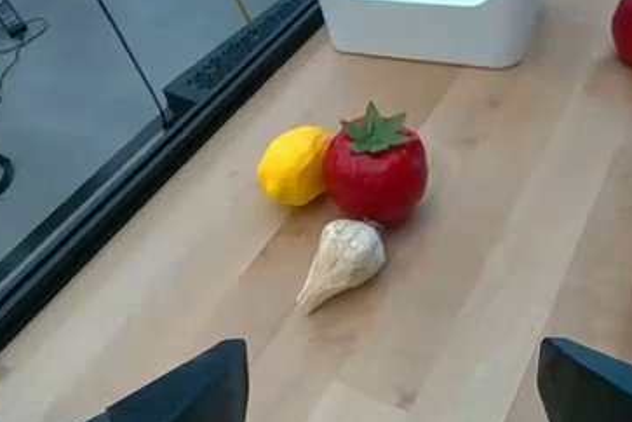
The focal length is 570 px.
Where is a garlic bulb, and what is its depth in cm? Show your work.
Pixel: (349, 258)
Opposite edges: (313, 259), (367, 279)
Span in pixels = √((367 − 313)² + (279 − 259)²) = 58 px
Physical span ≈ 3.5 cm
Distance from the camera = focal length × physical span / span in pixels = 570 × 3.5 / 58 = 34.4 cm
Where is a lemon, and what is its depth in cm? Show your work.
Pixel: (291, 180)
Opposite edges: (288, 205), (296, 128)
Span in pixels = √((296 − 288)² + (205 − 128)²) = 77 px
Physical span ≈ 5.3 cm
Distance from the camera = focal length × physical span / span in pixels = 570 × 5.3 / 77 = 39.2 cm
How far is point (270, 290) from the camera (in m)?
0.37
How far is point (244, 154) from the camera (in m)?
0.46
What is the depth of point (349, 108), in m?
0.47
